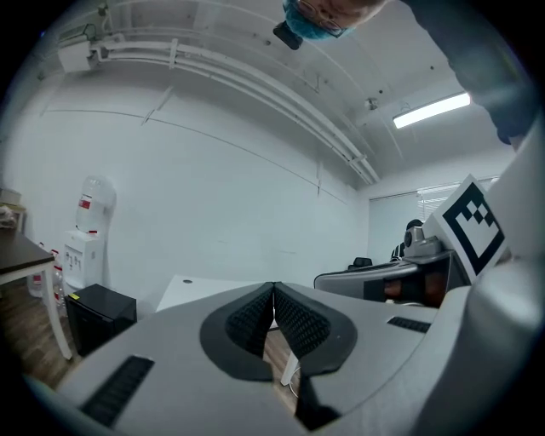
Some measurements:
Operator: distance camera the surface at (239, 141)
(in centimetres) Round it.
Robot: Somewhere near 135 centimetres.
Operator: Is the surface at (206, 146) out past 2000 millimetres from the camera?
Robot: No.
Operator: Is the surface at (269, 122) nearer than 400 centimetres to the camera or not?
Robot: Yes.
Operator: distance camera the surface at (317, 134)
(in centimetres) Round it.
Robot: The camera is 152 centimetres from the surface at (317, 134).
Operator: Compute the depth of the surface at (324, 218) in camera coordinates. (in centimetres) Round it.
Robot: About 192 centimetres.
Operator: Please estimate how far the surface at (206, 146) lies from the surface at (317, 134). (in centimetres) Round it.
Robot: Roughly 141 centimetres in a straight line.
